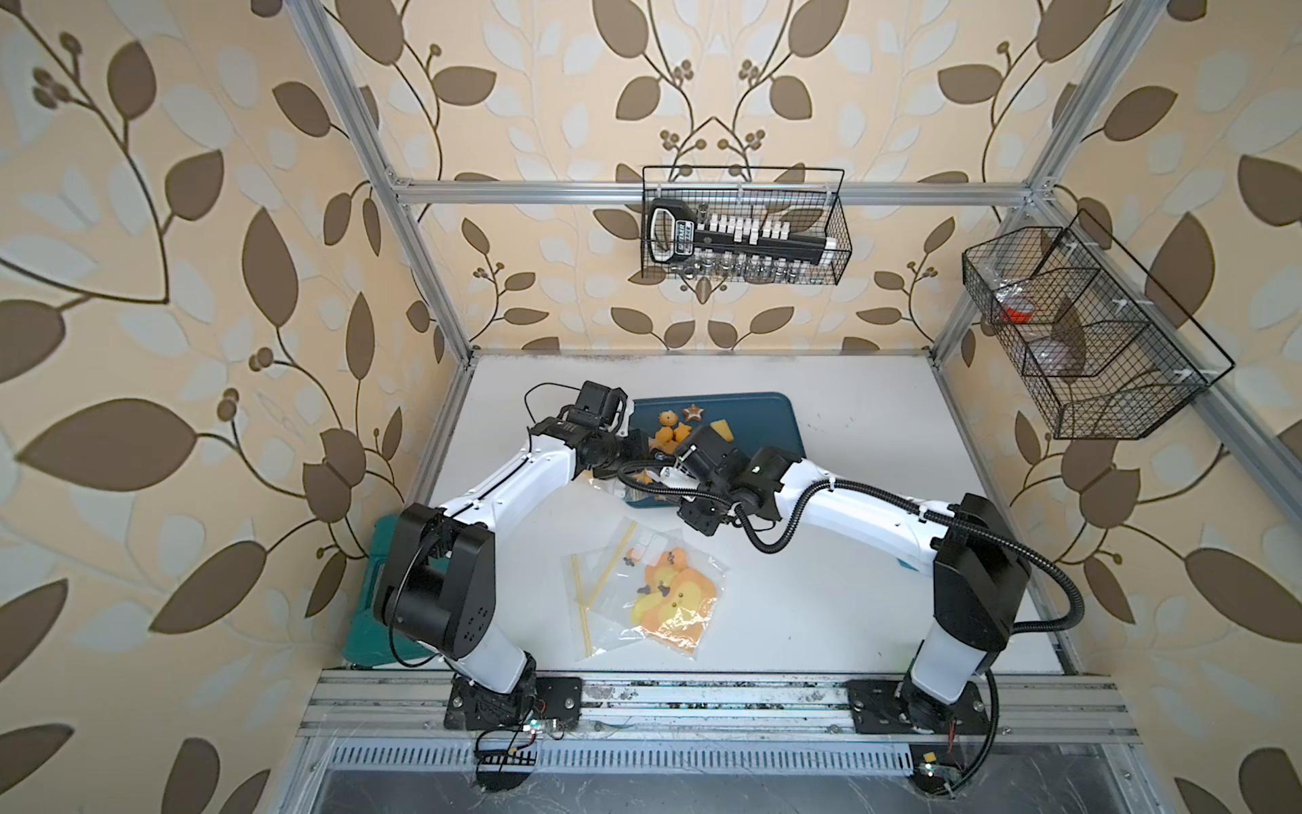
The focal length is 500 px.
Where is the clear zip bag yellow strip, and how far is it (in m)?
(606, 578), 0.885 m
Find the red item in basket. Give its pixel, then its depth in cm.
(1008, 314), 82.4 cm
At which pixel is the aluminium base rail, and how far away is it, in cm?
(342, 707), 76.5 cm
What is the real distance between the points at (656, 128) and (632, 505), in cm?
68.1
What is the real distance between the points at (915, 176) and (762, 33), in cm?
38.3
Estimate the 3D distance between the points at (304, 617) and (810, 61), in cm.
115.5
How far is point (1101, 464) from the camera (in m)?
0.786
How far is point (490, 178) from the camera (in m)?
0.942
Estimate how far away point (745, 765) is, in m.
0.710
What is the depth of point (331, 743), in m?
0.727
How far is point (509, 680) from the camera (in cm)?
63.2
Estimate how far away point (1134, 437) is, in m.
0.694
